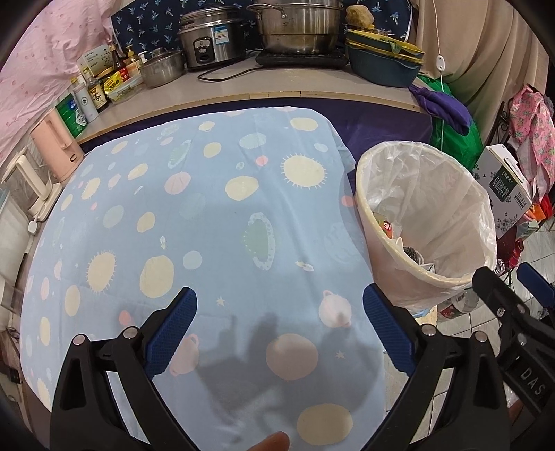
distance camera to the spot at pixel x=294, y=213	0.26 metres
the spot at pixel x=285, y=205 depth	0.27 metres
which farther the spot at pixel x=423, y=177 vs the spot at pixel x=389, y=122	the spot at pixel x=389, y=122
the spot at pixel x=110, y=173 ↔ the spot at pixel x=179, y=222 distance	0.27 metres
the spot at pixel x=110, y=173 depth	0.34 metres
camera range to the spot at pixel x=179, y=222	0.26 metres
